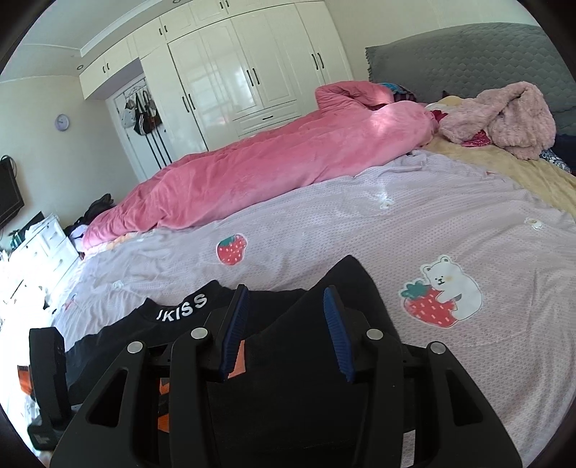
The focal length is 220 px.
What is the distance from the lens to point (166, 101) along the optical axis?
6.444ft

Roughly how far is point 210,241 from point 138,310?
0.197 metres

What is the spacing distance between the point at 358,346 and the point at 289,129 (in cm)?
117.4

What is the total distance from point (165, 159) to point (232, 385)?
3.482 meters

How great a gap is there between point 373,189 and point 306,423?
15.46 inches

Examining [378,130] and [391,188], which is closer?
[391,188]

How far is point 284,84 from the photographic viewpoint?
2121 millimetres

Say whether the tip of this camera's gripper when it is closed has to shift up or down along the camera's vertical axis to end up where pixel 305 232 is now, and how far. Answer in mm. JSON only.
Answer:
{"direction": "up", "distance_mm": 44}

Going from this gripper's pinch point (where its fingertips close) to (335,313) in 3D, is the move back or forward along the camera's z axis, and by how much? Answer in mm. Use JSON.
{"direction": "back", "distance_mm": 34}

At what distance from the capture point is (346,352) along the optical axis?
0.073 meters

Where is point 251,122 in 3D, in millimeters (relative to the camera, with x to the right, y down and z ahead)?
(-401, -1344, 2317)

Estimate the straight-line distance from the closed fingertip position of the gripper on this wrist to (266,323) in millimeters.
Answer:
109

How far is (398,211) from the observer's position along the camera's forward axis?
1.055ft

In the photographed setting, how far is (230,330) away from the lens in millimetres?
82

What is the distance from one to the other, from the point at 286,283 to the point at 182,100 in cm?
268.2

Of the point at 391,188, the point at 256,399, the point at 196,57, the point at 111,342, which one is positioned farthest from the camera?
the point at 196,57

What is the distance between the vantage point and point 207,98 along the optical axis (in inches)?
81.35

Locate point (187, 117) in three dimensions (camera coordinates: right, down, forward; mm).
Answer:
(-1160, -1410, 2134)

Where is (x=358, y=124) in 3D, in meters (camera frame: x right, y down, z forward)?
(0.185, -0.287, 0.490)

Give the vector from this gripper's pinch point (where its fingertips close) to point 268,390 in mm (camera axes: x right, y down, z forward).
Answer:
(-16, 90, 22)

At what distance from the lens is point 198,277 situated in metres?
0.350

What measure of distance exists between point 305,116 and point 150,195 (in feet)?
3.274

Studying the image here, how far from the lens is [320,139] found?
1.482ft

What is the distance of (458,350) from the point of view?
13.2 centimetres

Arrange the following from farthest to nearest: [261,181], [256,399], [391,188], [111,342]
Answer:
[261,181], [391,188], [111,342], [256,399]

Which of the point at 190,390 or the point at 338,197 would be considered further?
the point at 338,197

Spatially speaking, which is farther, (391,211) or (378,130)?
(378,130)
